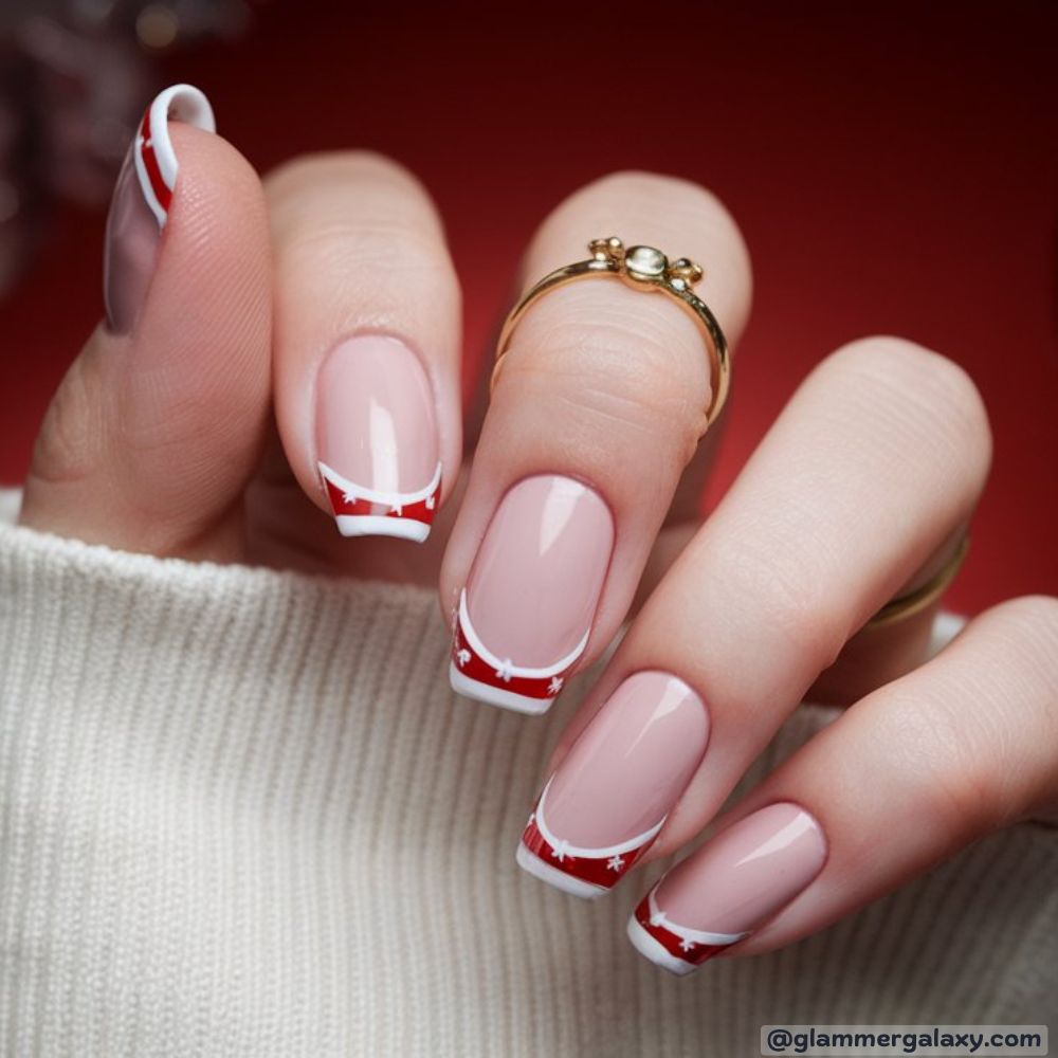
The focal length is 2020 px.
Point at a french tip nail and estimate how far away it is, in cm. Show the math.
Position in the image: (145, 203)
Edge pixels: (111, 332), (179, 85)
Span in the image = √((179 − 111)² + (332 − 85)²) = 256 px
Actual span ≈ 2.0 cm
Depth = focal length × actual span / span in the image = 2020 × 2.0 / 256 = 15.8 cm
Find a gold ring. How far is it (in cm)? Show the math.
Position in the image: (639, 278)
Edge pixels: (544, 276), (719, 325)
Span in the image = √((719 − 544)² + (325 − 276)²) = 182 px
Actual span ≈ 1.4 cm
Depth = focal length × actual span / span in the image = 2020 × 1.4 / 182 = 15.5 cm
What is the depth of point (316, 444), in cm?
15.5
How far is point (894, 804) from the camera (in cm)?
15.2
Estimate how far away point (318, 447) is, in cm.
15.5
